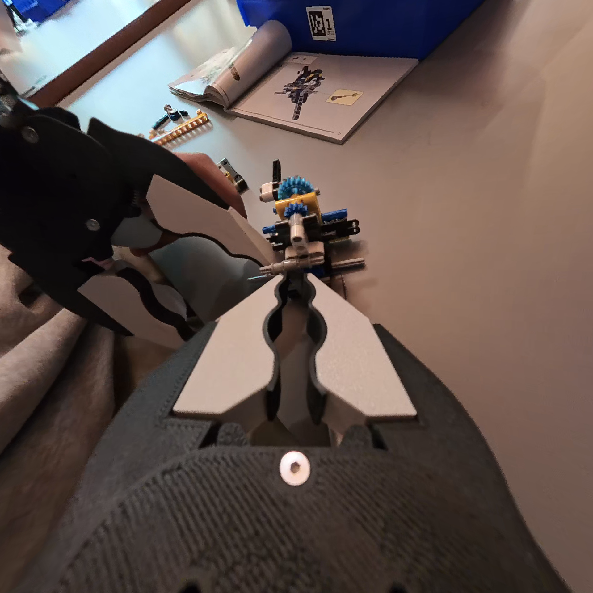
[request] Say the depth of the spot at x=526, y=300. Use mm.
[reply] around 137 millimeters
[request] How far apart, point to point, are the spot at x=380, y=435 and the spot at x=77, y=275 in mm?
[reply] around 171 millimeters
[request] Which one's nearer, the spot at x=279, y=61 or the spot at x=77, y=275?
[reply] the spot at x=77, y=275
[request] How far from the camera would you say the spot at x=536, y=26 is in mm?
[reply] around 227 millimeters
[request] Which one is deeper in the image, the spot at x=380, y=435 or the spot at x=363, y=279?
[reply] the spot at x=363, y=279
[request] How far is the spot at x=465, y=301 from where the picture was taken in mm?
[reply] around 146 millimeters
